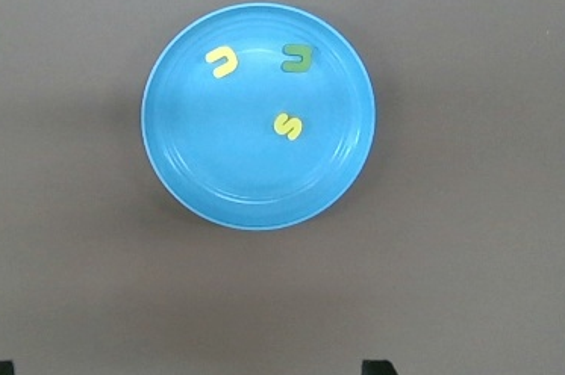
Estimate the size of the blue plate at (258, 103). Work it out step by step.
Real size ≈ 19.8 cm
Opposite edges: (176, 197), (339, 35)
Apparent size = √((339 - 176)² + (197 - 35)²) = 230 px
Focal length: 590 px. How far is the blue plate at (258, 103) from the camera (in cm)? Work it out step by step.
Distance = focal length · real size / apparent size = 590 · 19.8 / 230 = 50.8 cm
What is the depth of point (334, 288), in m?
0.567
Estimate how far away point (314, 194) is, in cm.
52.3
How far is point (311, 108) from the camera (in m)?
0.512
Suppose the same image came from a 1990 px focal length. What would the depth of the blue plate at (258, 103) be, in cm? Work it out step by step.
Distance = focal length · real size / apparent size = 1990 · 19.8 / 230 = 171.3 cm
